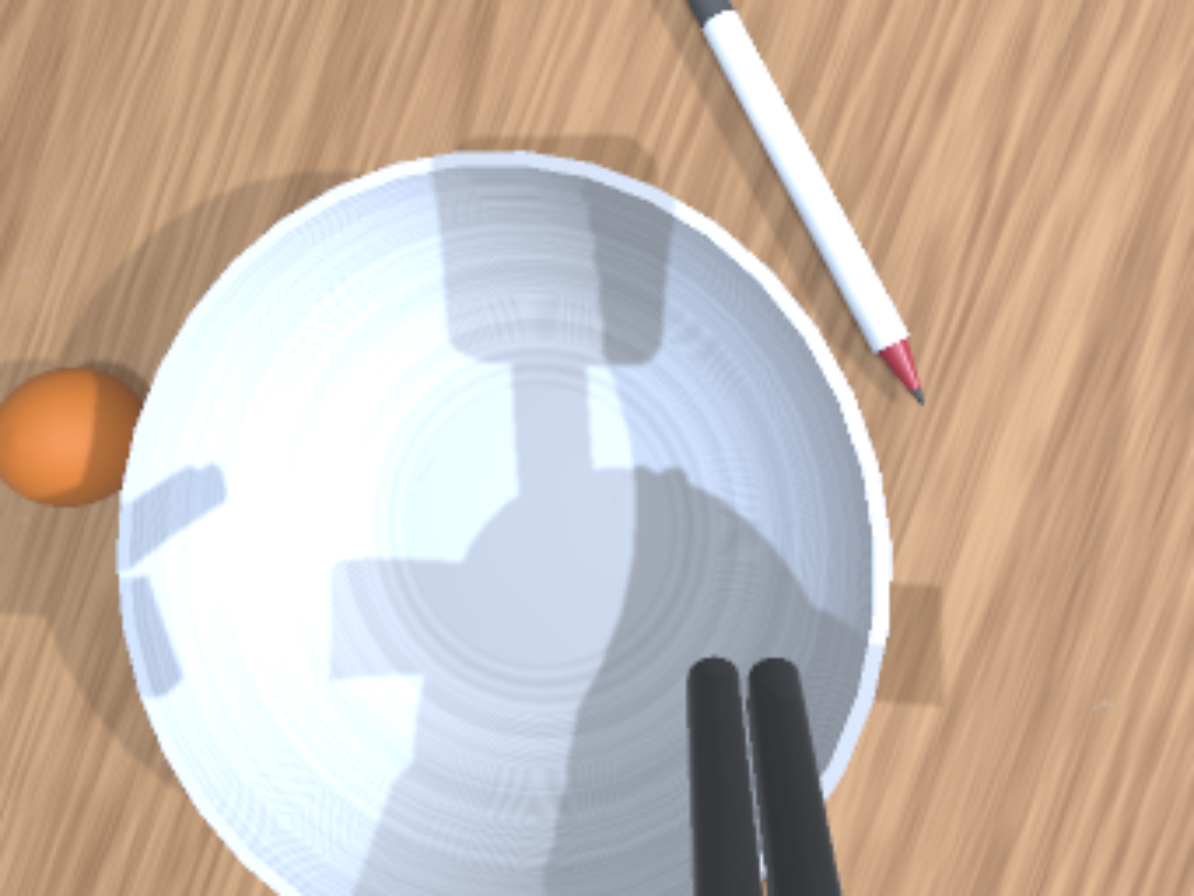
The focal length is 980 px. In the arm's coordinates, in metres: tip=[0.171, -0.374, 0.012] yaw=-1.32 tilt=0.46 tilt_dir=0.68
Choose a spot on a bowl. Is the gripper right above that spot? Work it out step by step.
Bowl: at (491, 551)
Spot straight below the gripper: (795, 535)
Gap right in the image ≈ -0.074 m
Gap up in the image ≈ -0.009 m
Image right, in the arm's axes = (cos(yaw), sin(yaw)) = (cos(-1.32), sin(-1.32)) = (0.248, -0.969)
Image up, in the arm's axes = (-sin(yaw), cos(yaw)) = (0.969, 0.248)
Move = gap right × image right + gap up × image up = -0.074 × (0.248, -0.969) + (-0.009) × (0.969, 0.248) = (-0.027, 0.069) m
Target = tip + move = (0.171, -0.374) + (-0.027, 0.069) = (0.144, -0.305) m
Distance to move = √((-0.027)² + 0.069²) = 0.074 m
Lined up (within 0.02 m)? 0.074 ≥ 0.02, so no
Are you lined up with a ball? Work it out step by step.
Ball: at (64, 435)
Spot straight below the gripper: (795, 535)
Gap right in the image ≈ -0.170 m
Gap up in the image ≈ 0.018 m
Image right, in the arm's axes = (cos(yaw), sin(yaw)) = (cos(-1.32), sin(-1.32)) = (0.248, -0.969)
Image up, in the arm's axes = (-sin(yaw), cos(yaw)) = (0.969, 0.248)
Move = gap right × image right + gap up × image up = -0.170 × (0.248, -0.969) + 0.018 × (0.969, 0.248) = (-0.025, 0.169) m
Target = tip + move = (0.171, -0.374) + (-0.025, 0.169) = (0.146, -0.205) m
Distance to move = √((-0.025)² + 0.169²) = 0.171 m
Lined up (within 0.02 m)? 0.171 ≥ 0.02, so no
